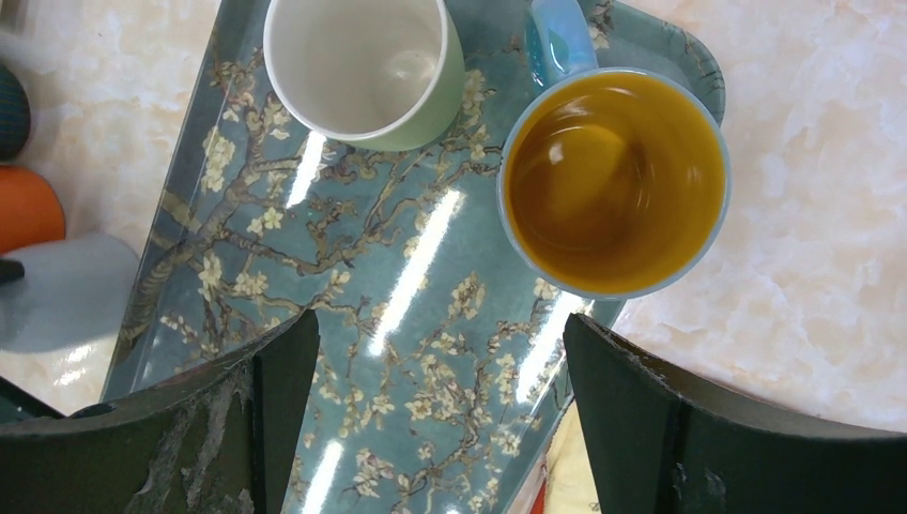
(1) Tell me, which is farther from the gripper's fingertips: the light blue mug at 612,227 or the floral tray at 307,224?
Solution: floral tray
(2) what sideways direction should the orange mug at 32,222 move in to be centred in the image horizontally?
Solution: right
